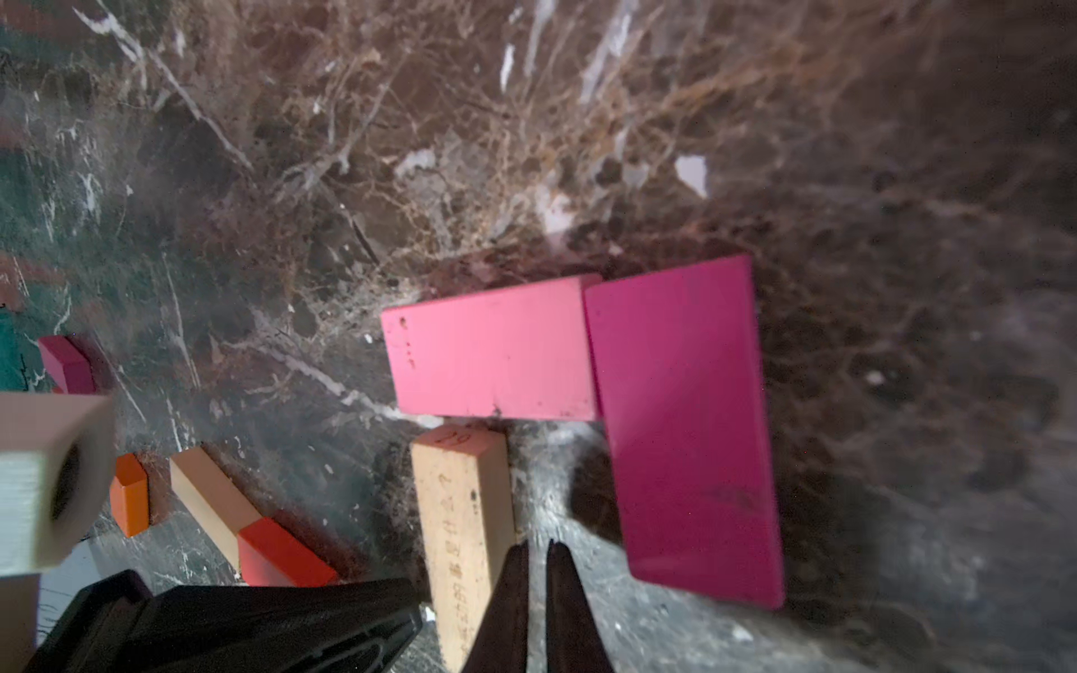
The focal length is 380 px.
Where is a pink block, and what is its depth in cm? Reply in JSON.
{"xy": [495, 349], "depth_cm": 8.7}
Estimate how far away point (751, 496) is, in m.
0.066
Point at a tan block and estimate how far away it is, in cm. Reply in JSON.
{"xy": [459, 524], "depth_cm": 10.7}
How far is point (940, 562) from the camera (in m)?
0.067
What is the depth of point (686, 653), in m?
0.096
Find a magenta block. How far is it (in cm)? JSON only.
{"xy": [689, 431], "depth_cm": 7.0}
